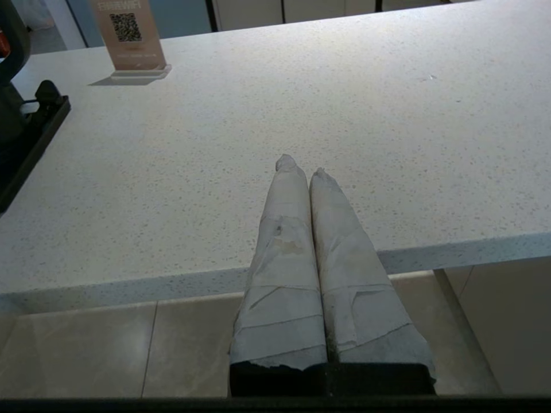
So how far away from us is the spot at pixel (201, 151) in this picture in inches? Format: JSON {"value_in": 17.8}
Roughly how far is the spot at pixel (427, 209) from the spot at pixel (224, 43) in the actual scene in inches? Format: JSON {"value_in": 20.5}
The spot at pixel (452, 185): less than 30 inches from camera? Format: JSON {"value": true}
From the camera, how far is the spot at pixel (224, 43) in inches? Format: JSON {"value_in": 27.3}
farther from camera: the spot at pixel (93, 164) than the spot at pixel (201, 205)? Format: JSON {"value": true}
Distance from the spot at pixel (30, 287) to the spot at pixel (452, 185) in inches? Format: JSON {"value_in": 16.2}
